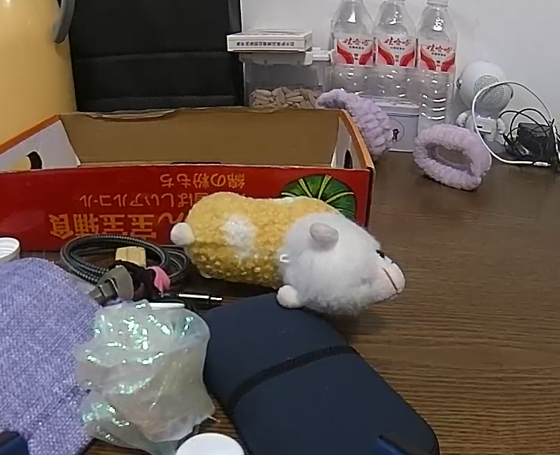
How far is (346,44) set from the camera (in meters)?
0.71

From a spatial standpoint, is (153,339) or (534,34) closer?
(153,339)

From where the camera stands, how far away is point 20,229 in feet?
1.22

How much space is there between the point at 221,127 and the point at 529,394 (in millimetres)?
416

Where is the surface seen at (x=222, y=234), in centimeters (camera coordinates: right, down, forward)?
(-3.3, 0.4, 29.8)

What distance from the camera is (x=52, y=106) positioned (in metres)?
0.58

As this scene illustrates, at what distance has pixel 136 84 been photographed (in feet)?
2.26

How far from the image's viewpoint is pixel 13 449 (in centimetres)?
10.0

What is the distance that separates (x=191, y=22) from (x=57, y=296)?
20.02 inches

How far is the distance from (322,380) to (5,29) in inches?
21.30

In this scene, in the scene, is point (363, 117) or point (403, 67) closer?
point (363, 117)

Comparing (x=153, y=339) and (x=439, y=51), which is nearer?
(x=153, y=339)

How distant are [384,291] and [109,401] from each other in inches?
5.72

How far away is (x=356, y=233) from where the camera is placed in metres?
0.26

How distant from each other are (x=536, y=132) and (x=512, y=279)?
0.44 metres

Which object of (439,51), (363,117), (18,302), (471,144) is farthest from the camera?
(439,51)

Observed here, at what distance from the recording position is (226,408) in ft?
0.72

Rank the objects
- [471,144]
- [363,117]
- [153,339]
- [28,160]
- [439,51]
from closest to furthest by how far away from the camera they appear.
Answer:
[153,339], [28,160], [471,144], [363,117], [439,51]

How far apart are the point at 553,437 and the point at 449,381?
64mm

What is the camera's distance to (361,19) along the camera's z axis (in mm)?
717

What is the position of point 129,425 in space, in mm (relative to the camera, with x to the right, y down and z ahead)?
(-56, 74, 182)

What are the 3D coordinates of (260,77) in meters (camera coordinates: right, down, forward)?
(-0.021, -0.198, 0.675)

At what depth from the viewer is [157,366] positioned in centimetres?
18.4
